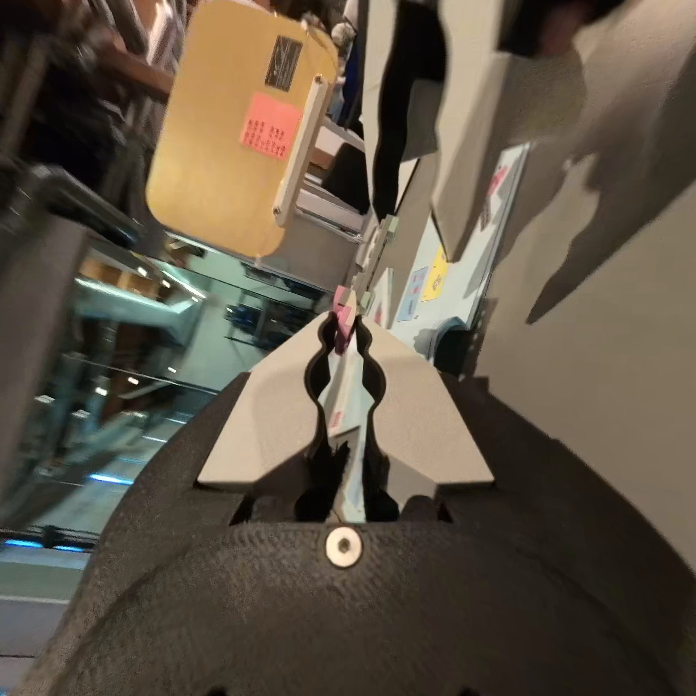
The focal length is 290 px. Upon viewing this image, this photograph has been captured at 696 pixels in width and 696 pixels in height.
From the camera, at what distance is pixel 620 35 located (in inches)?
5.99

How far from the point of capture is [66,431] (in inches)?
135.30

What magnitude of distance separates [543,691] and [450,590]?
1.3 centimetres

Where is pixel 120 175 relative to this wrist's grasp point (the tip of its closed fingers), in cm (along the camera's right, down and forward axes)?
(-224.5, -168.2, 272.9)

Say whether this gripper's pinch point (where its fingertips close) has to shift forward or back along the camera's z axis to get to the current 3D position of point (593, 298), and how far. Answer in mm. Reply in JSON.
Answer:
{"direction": "back", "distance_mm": 31}

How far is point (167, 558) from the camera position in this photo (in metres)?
0.051

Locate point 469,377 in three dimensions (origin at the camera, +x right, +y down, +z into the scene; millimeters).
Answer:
(73, 18, 176)

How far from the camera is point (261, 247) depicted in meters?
0.466

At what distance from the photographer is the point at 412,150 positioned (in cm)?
15.5

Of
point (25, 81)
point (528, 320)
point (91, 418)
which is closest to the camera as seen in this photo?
point (528, 320)

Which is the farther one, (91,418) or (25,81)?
(91,418)

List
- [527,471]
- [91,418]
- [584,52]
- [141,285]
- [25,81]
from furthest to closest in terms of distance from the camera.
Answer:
1. [141,285]
2. [91,418]
3. [25,81]
4. [584,52]
5. [527,471]

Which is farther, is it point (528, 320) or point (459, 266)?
point (459, 266)

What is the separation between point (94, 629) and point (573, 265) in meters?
0.186

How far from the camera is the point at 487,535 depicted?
55 mm

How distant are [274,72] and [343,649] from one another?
2.011 feet

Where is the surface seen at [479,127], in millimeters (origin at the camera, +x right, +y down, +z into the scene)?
(42, -71, 94)

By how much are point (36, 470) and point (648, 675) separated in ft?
15.083

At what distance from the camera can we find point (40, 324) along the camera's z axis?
227.0 cm

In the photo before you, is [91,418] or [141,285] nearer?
[91,418]

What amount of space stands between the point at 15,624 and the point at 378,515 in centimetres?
371.4

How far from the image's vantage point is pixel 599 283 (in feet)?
0.398

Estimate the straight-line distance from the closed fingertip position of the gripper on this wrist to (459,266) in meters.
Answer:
0.121

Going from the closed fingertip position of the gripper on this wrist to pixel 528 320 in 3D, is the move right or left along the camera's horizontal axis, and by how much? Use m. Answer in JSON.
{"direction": "right", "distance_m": 0.092}

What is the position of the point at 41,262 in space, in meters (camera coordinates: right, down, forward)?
(-2.356, -0.660, 2.247)

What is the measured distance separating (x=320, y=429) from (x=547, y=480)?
0.175ft

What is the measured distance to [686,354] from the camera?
0.293 feet
